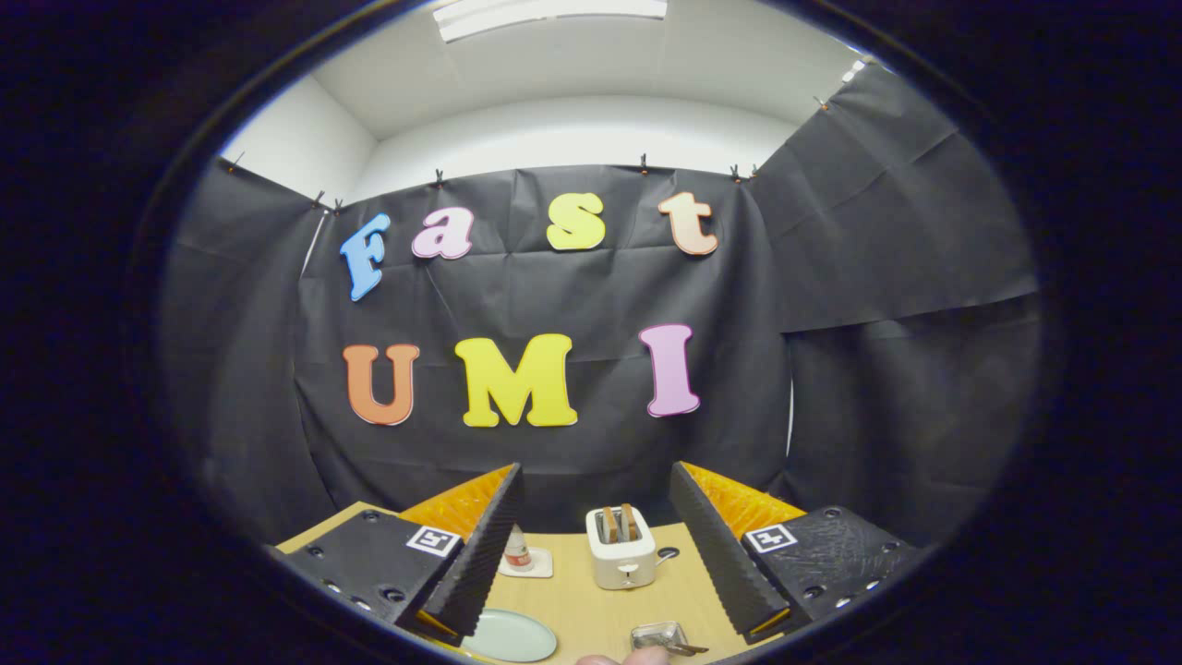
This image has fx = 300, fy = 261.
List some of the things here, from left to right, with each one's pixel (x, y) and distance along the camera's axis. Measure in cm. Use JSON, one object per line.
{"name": "blue letter F", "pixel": [357, 252], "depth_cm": 83.3}
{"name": "yellow letter", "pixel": [359, 358], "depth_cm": 77.4}
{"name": "pink letter a", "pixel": [447, 234], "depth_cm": 88.8}
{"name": "yellow letter", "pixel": [540, 373], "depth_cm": 84.1}
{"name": "yellow letter", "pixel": [576, 224], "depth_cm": 93.6}
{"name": "purple letter I", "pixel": [666, 343], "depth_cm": 86.7}
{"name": "yellow letter", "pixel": [684, 212], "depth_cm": 97.3}

